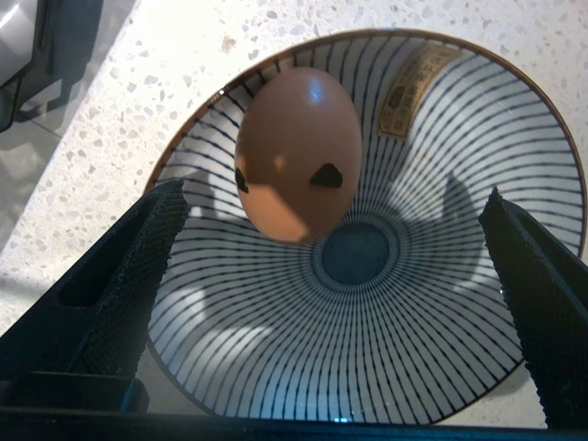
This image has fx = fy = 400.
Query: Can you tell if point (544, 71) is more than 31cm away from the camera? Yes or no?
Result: No.
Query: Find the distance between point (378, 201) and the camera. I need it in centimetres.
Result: 17.5cm or so.
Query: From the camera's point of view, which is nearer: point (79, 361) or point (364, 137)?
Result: Point (79, 361) is the nearer one.
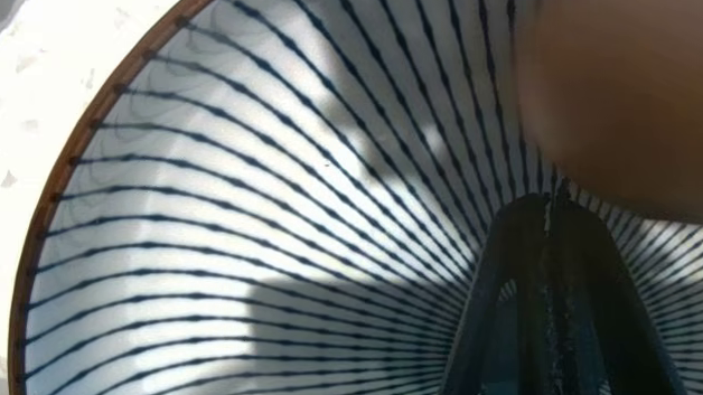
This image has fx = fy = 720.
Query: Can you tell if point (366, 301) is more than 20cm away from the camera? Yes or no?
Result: No.
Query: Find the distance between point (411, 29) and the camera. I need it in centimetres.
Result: 12.2cm or so.
